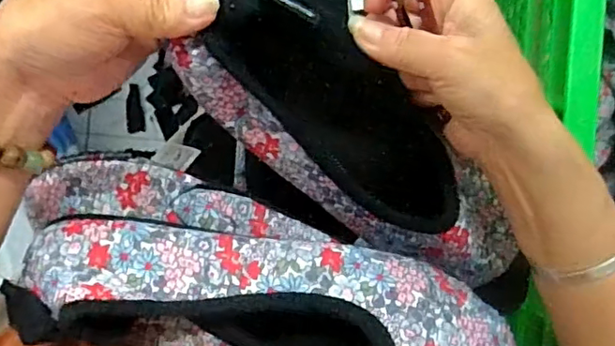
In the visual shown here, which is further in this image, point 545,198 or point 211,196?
point 211,196

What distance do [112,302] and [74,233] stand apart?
5.5 centimetres

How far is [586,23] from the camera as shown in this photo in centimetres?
38.2

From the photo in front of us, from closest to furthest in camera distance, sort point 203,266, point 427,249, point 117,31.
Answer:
point 117,31 < point 203,266 < point 427,249

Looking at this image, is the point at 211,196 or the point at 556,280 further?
the point at 211,196

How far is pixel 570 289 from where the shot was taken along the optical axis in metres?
0.302

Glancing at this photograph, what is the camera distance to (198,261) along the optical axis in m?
0.292

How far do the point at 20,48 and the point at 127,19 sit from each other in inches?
1.77

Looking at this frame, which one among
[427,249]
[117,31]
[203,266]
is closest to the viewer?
[117,31]

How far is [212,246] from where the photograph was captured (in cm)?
29.6

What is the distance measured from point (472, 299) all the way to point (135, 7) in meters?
0.227

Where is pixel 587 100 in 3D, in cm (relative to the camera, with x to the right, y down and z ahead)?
(19.4, -5.0, 37.6)

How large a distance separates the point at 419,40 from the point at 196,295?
6.51 inches

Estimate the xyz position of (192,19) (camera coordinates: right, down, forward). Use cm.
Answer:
(-5.3, -7.3, 27.4)

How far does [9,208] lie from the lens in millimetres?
303

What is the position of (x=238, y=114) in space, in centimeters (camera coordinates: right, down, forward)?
(-3.7, -3.2, 31.5)

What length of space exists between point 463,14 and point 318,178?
0.390 ft

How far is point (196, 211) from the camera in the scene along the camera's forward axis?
34.0 cm

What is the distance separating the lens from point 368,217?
0.336 meters

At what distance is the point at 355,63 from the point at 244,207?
0.113m

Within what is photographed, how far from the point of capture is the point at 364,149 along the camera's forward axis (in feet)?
1.038

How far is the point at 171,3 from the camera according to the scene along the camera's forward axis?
0.272 m
